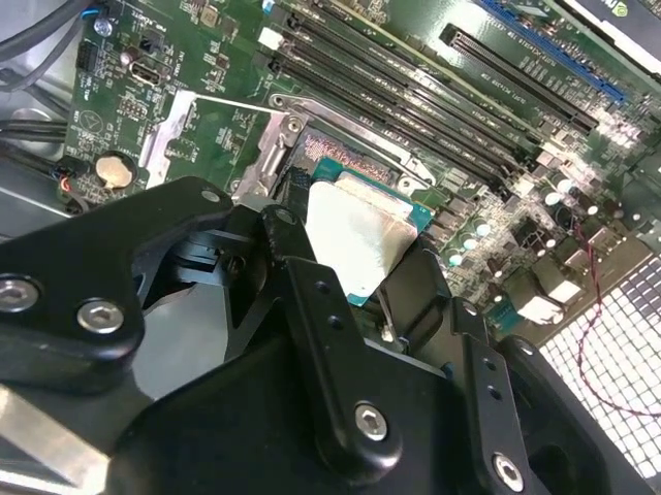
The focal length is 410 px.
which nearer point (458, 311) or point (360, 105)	point (458, 311)
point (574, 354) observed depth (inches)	9.3
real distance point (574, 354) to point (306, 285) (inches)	8.6
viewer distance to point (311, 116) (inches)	8.3
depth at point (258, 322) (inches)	3.7
